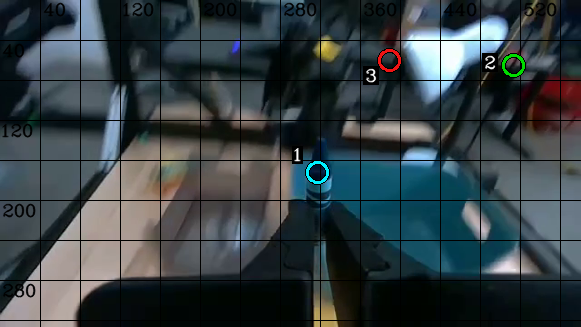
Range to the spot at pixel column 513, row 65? I'd estimate 2.221 m.
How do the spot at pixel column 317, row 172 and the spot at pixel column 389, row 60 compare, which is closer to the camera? The spot at pixel column 317, row 172 is closer to the camera.
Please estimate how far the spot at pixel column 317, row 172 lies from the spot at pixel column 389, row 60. About 1.027 m apart.
